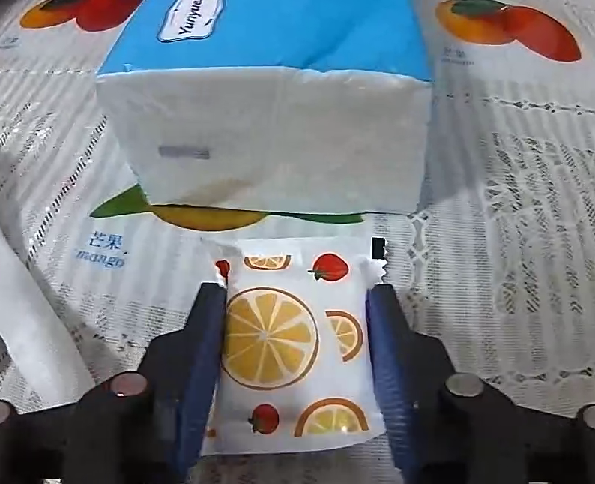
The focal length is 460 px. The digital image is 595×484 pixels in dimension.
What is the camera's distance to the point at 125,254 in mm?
138

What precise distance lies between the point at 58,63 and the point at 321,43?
0.16 metres

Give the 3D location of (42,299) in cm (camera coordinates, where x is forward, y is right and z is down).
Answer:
(12.6, -7.8, 2.0)

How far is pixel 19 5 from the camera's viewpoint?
23.5 centimetres

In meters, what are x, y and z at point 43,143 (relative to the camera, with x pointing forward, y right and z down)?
(0.167, -0.105, -0.038)

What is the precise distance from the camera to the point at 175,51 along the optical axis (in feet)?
0.34

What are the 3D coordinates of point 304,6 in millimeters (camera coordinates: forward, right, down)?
(113, 2, -63)

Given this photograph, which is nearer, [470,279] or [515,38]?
[470,279]

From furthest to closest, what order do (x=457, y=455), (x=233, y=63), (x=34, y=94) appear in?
(x=34, y=94), (x=233, y=63), (x=457, y=455)

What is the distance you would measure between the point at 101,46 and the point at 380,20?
0.16 metres

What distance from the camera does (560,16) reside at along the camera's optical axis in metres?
0.22

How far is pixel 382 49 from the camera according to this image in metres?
0.10

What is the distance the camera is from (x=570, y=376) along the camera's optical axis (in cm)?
11.4

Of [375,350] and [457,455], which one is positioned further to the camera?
[375,350]

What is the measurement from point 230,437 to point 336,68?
9.3cm

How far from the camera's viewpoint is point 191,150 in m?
0.13

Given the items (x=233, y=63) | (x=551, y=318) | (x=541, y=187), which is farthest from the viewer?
(x=541, y=187)

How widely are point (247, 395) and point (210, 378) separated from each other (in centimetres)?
1.9

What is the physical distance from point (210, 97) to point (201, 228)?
4.7 cm

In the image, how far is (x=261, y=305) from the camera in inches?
4.94

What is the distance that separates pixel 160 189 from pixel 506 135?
0.13 m

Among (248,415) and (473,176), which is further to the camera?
(473,176)

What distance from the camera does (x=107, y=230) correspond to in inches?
5.60
